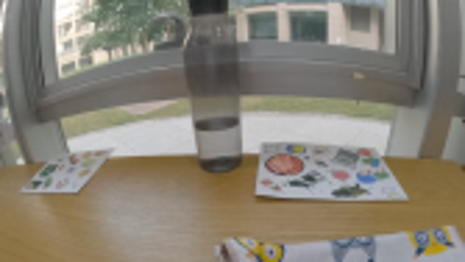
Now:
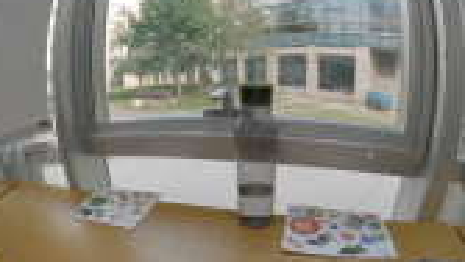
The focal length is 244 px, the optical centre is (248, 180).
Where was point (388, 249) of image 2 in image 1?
[394, 188]
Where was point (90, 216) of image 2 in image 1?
[38, 188]
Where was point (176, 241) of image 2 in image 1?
[124, 199]
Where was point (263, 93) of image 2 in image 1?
out of view
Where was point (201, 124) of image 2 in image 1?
[151, 60]
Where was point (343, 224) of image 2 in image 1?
[332, 160]
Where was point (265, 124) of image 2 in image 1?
[221, 37]
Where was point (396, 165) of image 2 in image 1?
[389, 92]
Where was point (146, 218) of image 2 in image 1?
[93, 178]
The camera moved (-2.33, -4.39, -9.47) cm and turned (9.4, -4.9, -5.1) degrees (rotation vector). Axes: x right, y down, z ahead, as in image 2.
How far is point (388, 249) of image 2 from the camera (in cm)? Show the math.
In image 1: (394, 188)
Lens distortion: too large to triangulate
Estimated depth ≈ 36.7 cm
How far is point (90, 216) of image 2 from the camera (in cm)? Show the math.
In image 1: (38, 188)
Lens distortion: too large to triangulate
Estimated depth ≈ 47.1 cm
